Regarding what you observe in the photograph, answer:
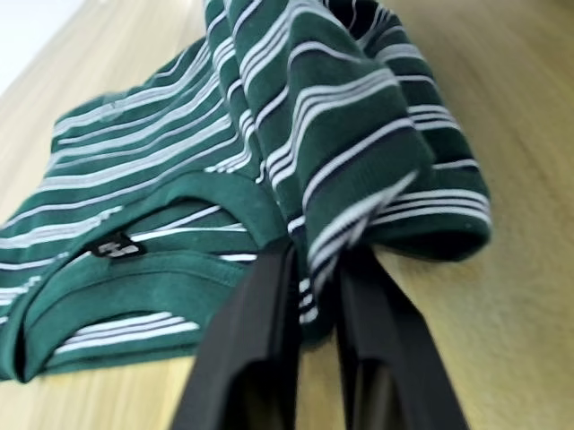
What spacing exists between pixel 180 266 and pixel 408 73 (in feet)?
0.447

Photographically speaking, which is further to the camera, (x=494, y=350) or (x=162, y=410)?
(x=162, y=410)

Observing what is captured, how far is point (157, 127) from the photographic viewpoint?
0.695ft

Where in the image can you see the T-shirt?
(305, 161)

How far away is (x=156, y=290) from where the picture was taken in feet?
0.433

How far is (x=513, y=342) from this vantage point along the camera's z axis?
0.256ft

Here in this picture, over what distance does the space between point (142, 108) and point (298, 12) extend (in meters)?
0.199

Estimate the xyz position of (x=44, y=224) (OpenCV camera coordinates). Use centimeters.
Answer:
(-17.8, -0.5, 19.5)

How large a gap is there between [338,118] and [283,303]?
0.053 m

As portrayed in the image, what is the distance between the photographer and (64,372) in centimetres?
13.6

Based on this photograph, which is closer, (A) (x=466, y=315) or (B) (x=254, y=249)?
(A) (x=466, y=315)

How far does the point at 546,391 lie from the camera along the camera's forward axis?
0.072 metres

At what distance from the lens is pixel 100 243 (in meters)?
0.164

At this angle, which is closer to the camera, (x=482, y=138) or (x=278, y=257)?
(x=278, y=257)

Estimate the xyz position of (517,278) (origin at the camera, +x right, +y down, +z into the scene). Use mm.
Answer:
(69, 14, 83)

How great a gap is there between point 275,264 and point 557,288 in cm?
8.3

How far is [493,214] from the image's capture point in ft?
0.309

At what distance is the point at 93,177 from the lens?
8.16 inches
